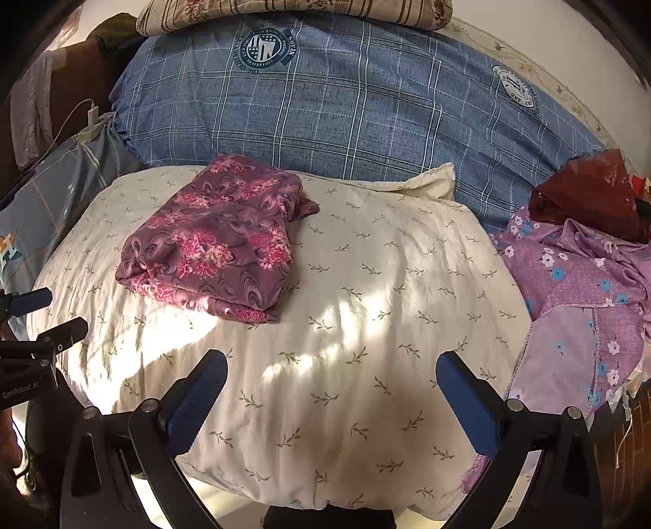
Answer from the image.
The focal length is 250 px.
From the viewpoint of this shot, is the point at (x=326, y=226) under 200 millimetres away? No
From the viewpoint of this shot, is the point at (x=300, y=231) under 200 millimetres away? No
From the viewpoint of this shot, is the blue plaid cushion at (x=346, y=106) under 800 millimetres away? Yes
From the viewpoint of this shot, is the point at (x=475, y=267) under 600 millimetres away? Yes
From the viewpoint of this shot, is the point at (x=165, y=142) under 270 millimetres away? No
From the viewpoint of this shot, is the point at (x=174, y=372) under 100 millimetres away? No
